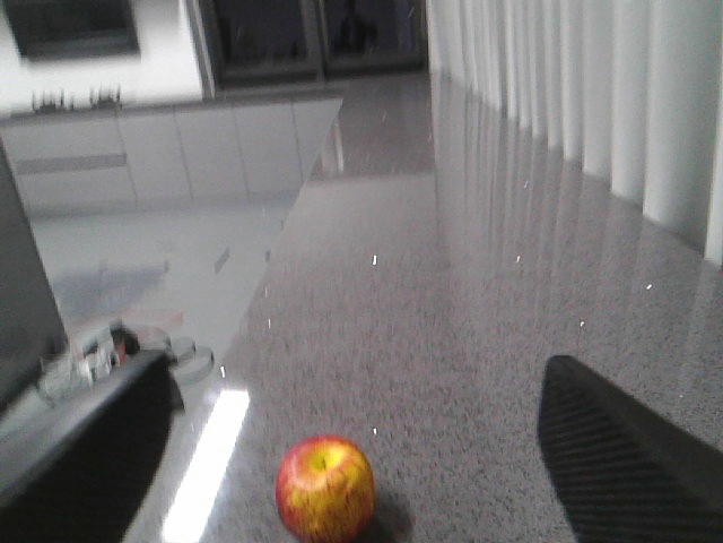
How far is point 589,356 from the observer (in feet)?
2.001

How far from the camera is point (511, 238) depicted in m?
0.942

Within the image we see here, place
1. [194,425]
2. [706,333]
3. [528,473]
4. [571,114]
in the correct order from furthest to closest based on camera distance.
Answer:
[571,114] > [706,333] > [194,425] > [528,473]

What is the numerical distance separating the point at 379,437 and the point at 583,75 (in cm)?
102.5

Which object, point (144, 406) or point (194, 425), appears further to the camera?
point (194, 425)

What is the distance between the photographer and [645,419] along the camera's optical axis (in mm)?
92

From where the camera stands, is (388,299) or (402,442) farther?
(388,299)

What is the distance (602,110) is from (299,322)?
81.1cm

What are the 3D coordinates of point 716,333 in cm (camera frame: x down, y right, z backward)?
(8.9, 39.8, -62.8)

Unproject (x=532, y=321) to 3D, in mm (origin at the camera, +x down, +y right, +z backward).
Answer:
(85, 212, -688)

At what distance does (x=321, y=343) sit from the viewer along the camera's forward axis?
2.252 feet

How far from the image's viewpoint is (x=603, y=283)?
762 mm

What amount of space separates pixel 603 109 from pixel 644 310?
23.98 inches

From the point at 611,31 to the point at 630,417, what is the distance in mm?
1176

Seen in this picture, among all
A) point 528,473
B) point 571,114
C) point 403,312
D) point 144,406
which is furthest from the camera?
point 571,114

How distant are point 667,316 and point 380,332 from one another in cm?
34.2

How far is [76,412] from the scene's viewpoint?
94 millimetres

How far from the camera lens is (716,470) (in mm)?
78

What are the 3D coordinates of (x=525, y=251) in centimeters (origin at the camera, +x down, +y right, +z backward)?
(-0.2, 26.3, -88.6)

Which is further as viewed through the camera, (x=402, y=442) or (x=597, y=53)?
(x=597, y=53)

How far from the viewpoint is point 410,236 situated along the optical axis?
99.2 centimetres

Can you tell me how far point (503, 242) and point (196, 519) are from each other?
0.647 meters

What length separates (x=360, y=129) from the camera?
200.0 cm
